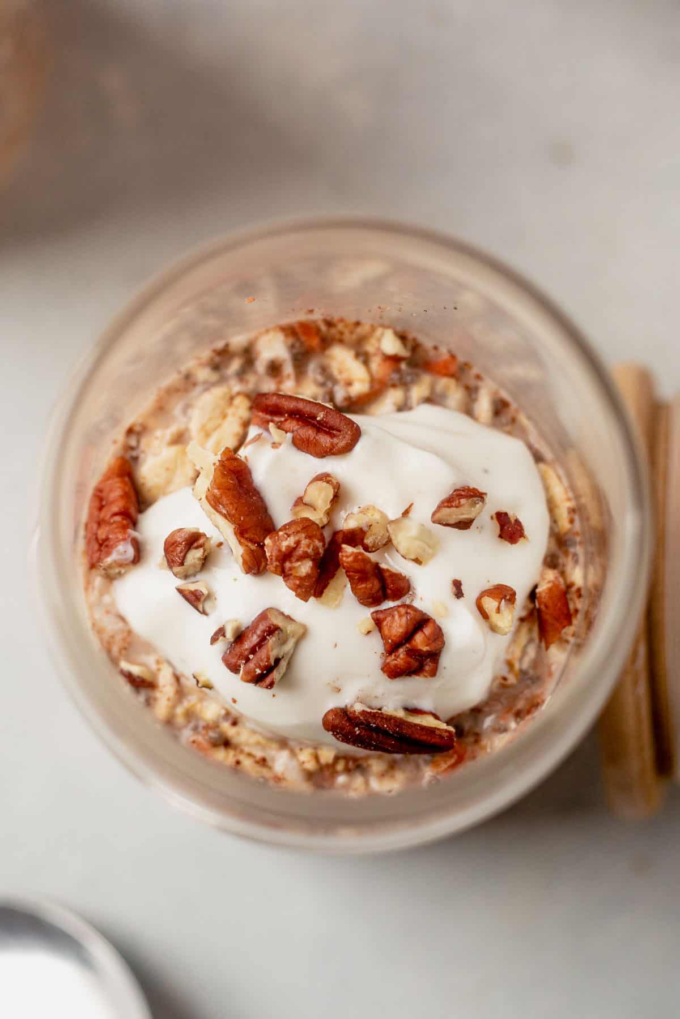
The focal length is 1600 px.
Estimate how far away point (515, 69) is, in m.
0.31
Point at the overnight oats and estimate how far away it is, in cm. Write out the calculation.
Pixel: (334, 560)
Edges: (97, 486), (570, 633)
Apparent size = √((570 − 97)² + (633 − 486)²) = 495 px
Real size ≈ 7.5 cm
Depth = focal length × real size / apparent size = 1600 × 7.5 / 495 = 24.2 cm
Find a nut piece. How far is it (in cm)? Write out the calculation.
Pixel: (390, 730)
Edges: (321, 720), (456, 738)
Apparent size = √((456 − 321)² + (738 − 720)²) = 136 px
Real size ≈ 2.0 cm
Depth = focal length × real size / apparent size = 1600 × 2.0 / 136 = 23.5 cm
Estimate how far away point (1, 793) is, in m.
0.29
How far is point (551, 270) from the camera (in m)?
0.30
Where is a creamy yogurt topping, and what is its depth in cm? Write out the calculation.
Pixel: (335, 633)
Edges: (157, 648), (543, 495)
Apparent size = √((543 − 157)² + (648 − 495)²) = 415 px
Real size ≈ 6.2 cm
Depth = focal length × real size / apparent size = 1600 × 6.2 / 415 = 23.9 cm
